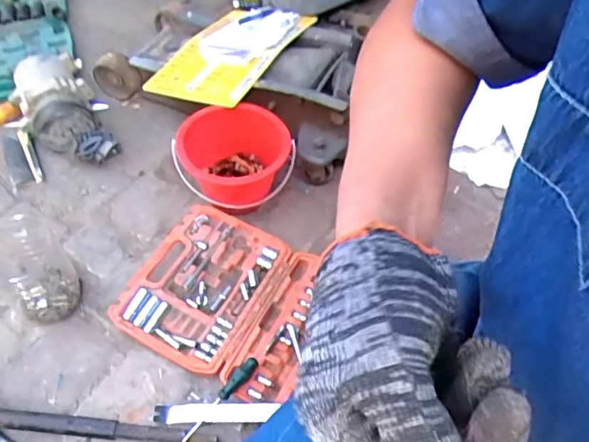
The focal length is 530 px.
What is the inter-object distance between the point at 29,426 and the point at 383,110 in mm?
620

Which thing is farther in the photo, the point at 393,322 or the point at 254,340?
the point at 254,340

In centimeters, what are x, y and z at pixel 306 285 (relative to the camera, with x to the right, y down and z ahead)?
(1.8, 9.8, 79.5)

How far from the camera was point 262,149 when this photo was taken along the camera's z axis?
0.90m

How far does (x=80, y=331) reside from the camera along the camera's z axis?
767mm

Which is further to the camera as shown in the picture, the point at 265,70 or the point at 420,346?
the point at 265,70

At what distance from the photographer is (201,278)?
79.6cm

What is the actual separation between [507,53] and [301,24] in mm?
761

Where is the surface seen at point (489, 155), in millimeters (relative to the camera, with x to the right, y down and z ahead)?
(376, -127, 1014)

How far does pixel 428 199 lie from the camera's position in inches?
10.90

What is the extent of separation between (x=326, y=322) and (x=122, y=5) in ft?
4.06

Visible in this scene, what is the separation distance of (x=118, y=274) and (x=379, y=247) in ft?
2.25

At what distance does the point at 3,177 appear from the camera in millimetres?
915

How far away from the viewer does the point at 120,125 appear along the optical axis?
970 millimetres

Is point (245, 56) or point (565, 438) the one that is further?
point (245, 56)

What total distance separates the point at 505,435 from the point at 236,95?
0.78 m

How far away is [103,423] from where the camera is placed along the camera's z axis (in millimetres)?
678

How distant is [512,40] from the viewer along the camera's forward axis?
30.1 cm

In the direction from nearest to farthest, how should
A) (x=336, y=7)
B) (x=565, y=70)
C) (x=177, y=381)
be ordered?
(x=565, y=70) → (x=177, y=381) → (x=336, y=7)

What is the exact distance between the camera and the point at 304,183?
0.91 meters

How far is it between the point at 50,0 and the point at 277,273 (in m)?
0.86

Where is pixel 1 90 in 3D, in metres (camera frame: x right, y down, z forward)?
(-0.562, -0.249, 1.007)

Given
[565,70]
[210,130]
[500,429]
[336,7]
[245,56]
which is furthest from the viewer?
[336,7]
